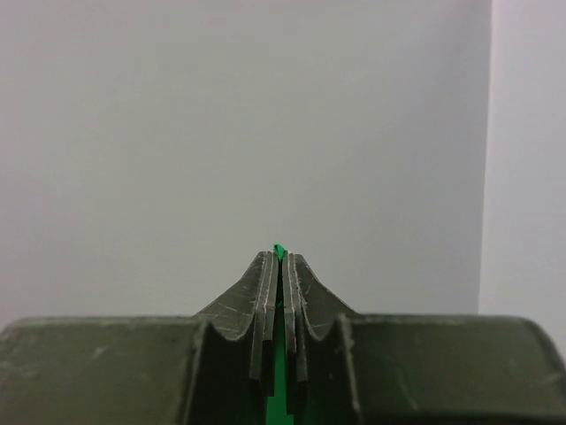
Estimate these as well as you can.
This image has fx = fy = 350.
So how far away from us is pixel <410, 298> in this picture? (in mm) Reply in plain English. Depth: 714 mm.
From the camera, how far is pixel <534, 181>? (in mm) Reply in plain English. Looks like 484 mm.
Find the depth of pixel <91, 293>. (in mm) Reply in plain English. Maybe 770 mm.
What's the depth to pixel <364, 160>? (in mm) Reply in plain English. I'd say 629 mm.
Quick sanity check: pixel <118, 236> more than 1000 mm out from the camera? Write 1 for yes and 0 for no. 0
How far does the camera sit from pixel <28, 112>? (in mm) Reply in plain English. 642 mm, roughly.
